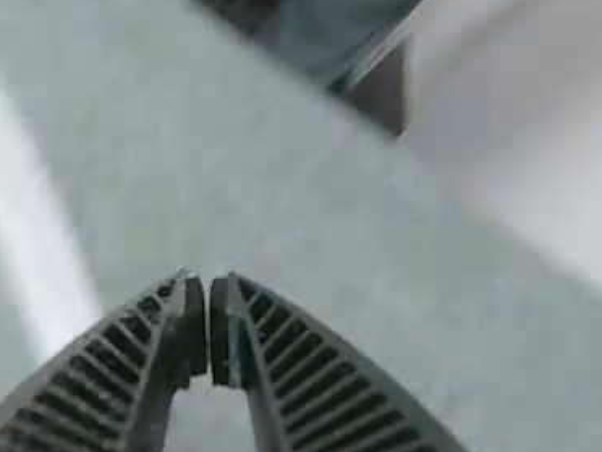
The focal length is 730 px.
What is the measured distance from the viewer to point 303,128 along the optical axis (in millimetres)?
531

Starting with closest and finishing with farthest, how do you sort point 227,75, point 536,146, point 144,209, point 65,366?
point 65,366, point 144,209, point 227,75, point 536,146

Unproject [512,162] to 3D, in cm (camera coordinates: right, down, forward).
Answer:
(27.9, -8.4, 98.5)

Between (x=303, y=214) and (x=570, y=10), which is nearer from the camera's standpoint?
(x=303, y=214)

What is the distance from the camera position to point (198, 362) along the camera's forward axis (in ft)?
0.418

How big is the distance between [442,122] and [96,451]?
1.160m

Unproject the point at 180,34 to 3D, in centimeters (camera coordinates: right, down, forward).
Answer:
(-8.5, -13.4, 50.8)

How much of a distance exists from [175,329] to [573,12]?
3.486ft

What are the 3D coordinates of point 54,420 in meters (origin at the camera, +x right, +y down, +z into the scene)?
(-0.031, 0.024, 0.093)

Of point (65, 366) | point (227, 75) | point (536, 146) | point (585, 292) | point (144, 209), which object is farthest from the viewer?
point (536, 146)

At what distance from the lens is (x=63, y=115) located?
415mm

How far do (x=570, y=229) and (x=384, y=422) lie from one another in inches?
30.69

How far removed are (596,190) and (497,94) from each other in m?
0.324

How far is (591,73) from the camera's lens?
936 mm

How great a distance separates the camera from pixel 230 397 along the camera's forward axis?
1.252ft

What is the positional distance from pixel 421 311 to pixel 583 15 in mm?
697

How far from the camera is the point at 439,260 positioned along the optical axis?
54.1cm

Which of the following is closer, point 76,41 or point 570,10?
point 76,41

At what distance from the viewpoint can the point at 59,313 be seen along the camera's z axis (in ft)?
1.155

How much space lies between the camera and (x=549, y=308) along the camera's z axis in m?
0.586

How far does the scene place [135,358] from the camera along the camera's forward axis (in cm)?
11.1

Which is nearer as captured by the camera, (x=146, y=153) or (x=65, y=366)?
(x=65, y=366)
